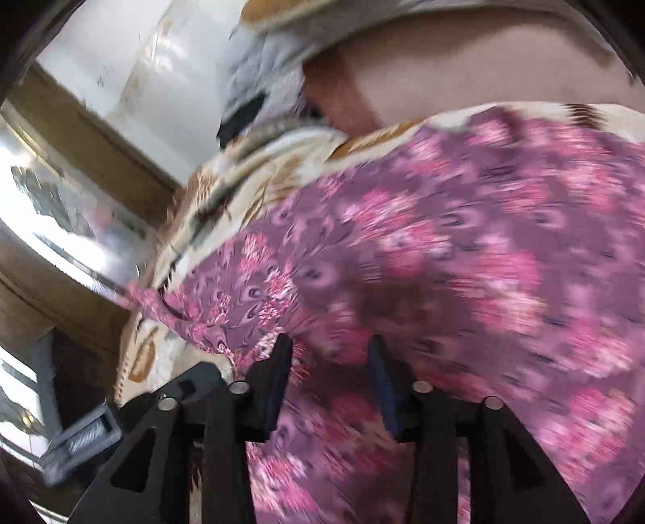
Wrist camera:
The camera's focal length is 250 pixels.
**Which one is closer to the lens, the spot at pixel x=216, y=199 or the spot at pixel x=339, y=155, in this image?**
the spot at pixel x=339, y=155

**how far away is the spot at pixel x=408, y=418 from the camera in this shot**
about 6.6 cm

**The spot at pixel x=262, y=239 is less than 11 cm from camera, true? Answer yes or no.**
no

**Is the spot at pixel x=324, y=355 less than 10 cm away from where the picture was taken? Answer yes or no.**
no

